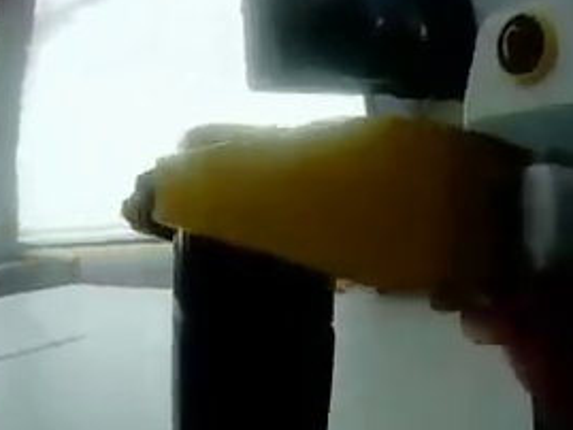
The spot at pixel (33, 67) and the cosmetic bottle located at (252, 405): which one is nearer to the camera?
The cosmetic bottle located at (252, 405)
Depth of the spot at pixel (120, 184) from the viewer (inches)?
66.2 in
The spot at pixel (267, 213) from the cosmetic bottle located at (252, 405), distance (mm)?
41 mm
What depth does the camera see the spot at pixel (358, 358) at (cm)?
47.2 cm
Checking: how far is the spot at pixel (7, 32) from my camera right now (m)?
2.127 m
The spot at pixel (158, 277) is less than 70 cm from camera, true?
No
